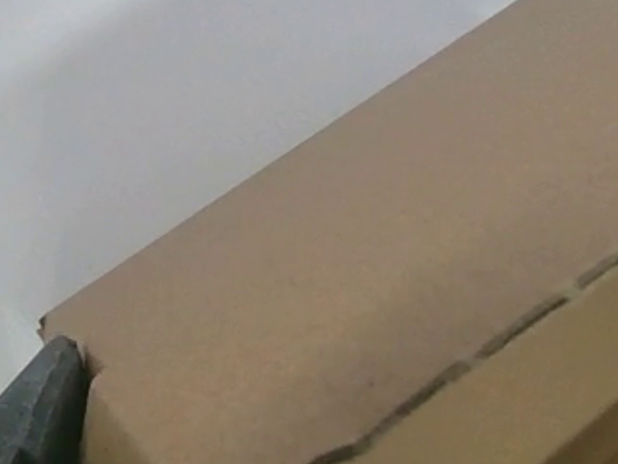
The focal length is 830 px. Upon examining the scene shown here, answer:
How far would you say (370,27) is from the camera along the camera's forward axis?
1.383 feet

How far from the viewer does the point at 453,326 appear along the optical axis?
0.088 meters

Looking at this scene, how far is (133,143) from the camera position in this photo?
0.369m

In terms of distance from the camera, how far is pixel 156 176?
0.369m

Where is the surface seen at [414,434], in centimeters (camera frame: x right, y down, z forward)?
(4.0, 8.0, 34.2)

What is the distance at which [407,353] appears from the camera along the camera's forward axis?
0.286 feet

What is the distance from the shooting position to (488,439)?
35.2 centimetres

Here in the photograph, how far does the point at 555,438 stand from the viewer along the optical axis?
0.359 m

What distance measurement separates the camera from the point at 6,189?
0.346 meters

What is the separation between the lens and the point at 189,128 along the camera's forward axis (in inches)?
14.93

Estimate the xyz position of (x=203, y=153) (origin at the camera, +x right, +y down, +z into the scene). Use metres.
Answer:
(-0.049, -0.036, 0.378)

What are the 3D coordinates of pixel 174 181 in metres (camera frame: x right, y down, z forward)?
(-0.061, -0.022, 0.370)
